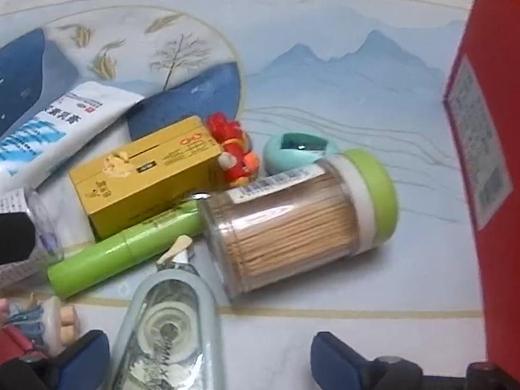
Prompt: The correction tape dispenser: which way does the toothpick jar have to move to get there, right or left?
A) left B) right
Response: A

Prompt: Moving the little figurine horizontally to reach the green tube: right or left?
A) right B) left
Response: A

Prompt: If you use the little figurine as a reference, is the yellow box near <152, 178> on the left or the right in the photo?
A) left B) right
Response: B

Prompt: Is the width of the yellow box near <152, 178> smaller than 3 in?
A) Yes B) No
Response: A

